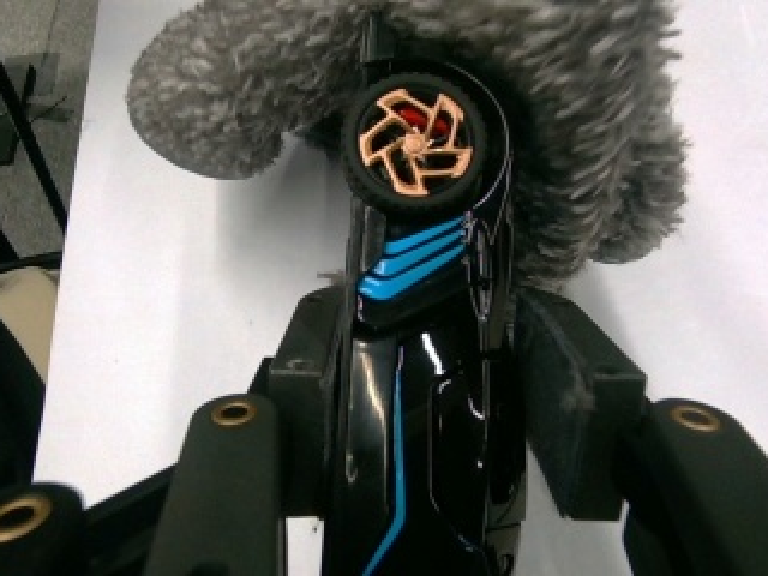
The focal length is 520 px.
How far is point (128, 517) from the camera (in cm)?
6.1
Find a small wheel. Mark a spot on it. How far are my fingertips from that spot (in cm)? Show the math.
Where the fingertips would meet: at (422, 318), depth ≈ 11.2 cm
Small wheel: at (414, 138), depth ≈ 7.9 cm
Ahead = object depth - fingertip depth = 7.9 - 11.2 = -3.3 cm
Right of the fingertips ≈ -0.4 cm
Down from the fingertips ≈ -2.9 cm
Total distance = sqrt(ahead^2 + right^2 + down^2) = sqrt((-3.3)^2 + (-0.4)^2 + (-2.9)^2) = 4.4 cm
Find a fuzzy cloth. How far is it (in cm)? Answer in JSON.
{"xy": [246, 70], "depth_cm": 12.4}
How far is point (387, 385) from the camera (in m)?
0.076
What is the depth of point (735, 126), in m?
0.227
